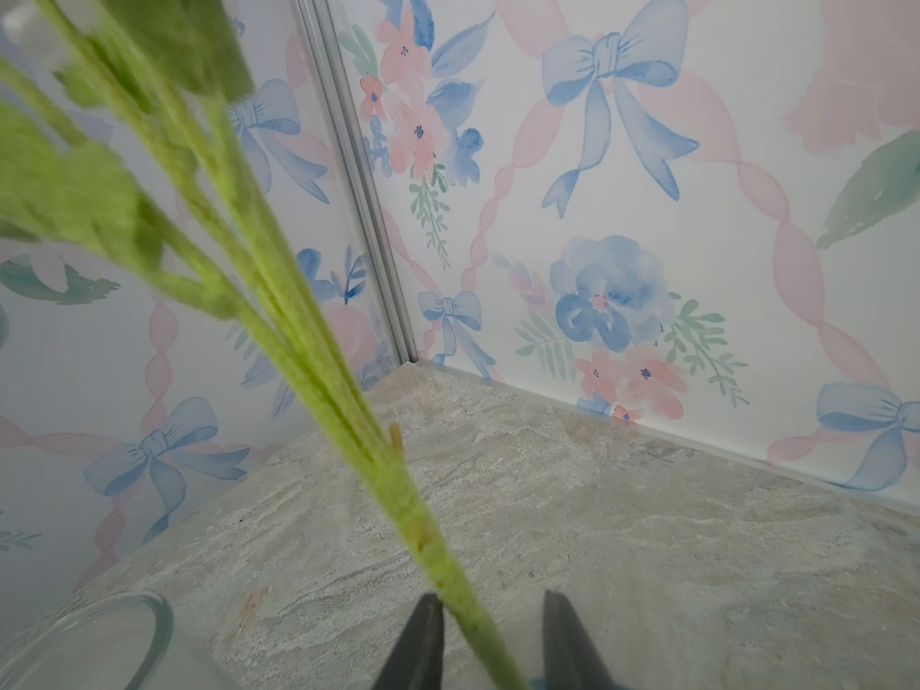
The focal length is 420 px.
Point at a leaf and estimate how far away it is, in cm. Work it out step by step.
Location: (898, 170)
Endpoints: (859, 168), (897, 213)
Apparent size = sqrt((897 - 859)^2 + (213 - 168)^2) = 59 px
Physical size ≈ 4.3 cm
Distance from the camera = focal length * physical size / apparent size = 420 * 4.3 / 59 = 30.6 cm
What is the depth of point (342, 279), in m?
0.69
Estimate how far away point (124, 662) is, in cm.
16.4
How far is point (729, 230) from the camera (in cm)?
39.7
